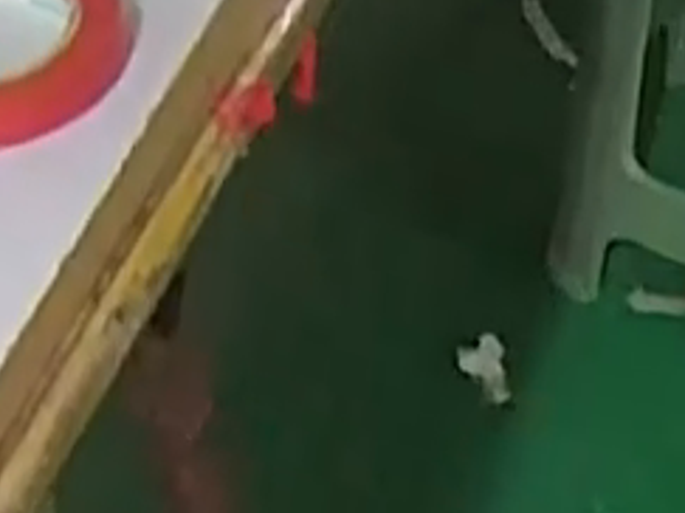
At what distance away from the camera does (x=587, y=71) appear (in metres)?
1.562

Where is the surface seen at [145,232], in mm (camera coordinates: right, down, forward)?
(-42, -5, 349)

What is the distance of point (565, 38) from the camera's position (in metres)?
1.538

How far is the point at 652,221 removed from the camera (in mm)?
1256

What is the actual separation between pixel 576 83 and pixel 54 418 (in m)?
1.297

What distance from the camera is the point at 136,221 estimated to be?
0.347 metres

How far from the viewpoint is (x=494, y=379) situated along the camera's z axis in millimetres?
1332

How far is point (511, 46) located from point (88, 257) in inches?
49.39

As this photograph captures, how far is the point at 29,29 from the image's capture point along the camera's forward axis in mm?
382

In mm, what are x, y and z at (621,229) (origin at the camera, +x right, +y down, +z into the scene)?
(223, -21, 1275)

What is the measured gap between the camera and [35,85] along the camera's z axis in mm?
355

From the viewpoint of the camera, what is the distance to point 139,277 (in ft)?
1.138

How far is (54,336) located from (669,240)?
3.221 feet

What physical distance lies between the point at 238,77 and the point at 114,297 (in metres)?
0.069

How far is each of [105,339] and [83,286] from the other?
0.042 ft

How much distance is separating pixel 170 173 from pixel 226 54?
0.036m

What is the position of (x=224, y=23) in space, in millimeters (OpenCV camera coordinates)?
(-27, -53, 370)

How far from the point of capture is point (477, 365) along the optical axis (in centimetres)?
133.6
